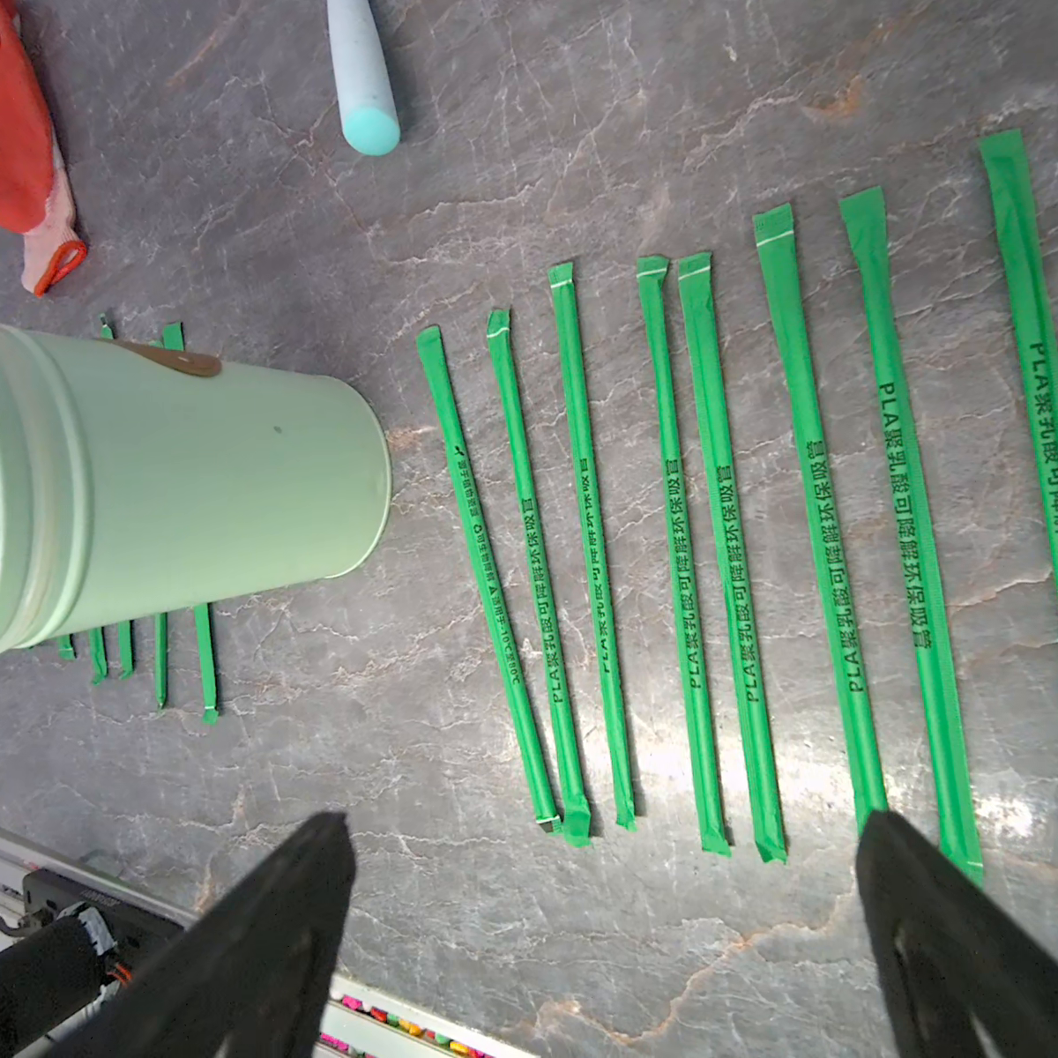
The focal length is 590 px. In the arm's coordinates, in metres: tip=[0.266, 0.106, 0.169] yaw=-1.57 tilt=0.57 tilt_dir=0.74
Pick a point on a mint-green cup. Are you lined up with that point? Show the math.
Mint-green cup: pixel (132, 490)
Going straight down, the gripper lands at: (754, 632)
Offset right in the image ≈ -0.192 m
Offset up in the image ≈ 0.050 m
Image right, in the arm's axes = (cos(yaw), sin(yaw)) = (cos(-1.57), sin(-1.57)) = (0.001, -1.000)
Image up, in the arm's axes = (-sin(yaw), cos(yaw)) = (1.000, 0.001)
Move = offset right · image right + offset up · image up = -0.192 · (0.001, -1.000) + 0.050 · (1.000, 0.001) = (0.050, 0.192) m
New position = tip + move = (0.266, 0.106) + (0.050, 0.192) = (0.316, 0.298) m
Distance to move = √(0.050² + 0.192²) = 0.198 m
Lined up (within 0.02 m)? 0.198 ≥ 0.02, so no
